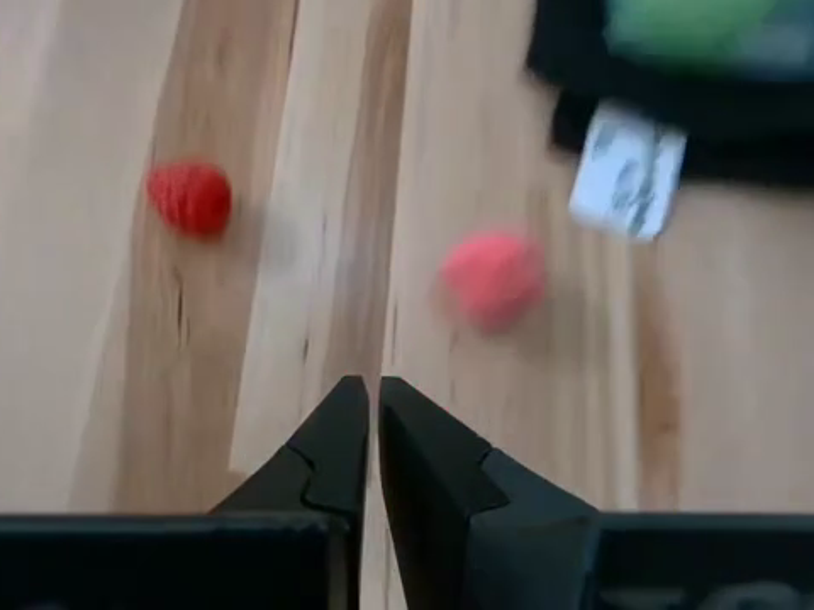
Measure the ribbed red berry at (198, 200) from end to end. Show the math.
True size ≈ 2.5 cm
Edge pixels: (150, 200), (231, 200)
Size in the image = 231 − 150 = 81 px
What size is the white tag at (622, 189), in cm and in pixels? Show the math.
True size ≈ 4.5 cm
Edge pixels: (611, 230), (644, 118)
Size in the image = √((644 − 611)² + (230 − 118)²) = 117 px
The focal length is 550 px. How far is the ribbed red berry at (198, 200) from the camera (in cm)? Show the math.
Distance from the camera = focal length × true size / size in the image = 550 × 2.5 / 81 = 17.0 cm
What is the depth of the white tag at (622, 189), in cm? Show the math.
Distance from the camera = focal length × true size / size in the image = 550 × 4.5 / 117 = 21.2 cm
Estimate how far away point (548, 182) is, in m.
0.208
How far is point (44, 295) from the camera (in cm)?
17.6
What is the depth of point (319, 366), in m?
0.180
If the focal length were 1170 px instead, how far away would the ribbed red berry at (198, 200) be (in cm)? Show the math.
Distance from the camera = focal length × true size / size in the image = 1170 × 2.5 / 81 = 36.1 cm
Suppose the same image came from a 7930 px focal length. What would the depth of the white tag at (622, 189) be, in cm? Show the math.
Distance from the camera = focal length × true size / size in the image = 7930 × 4.5 / 117 = 305.0 cm
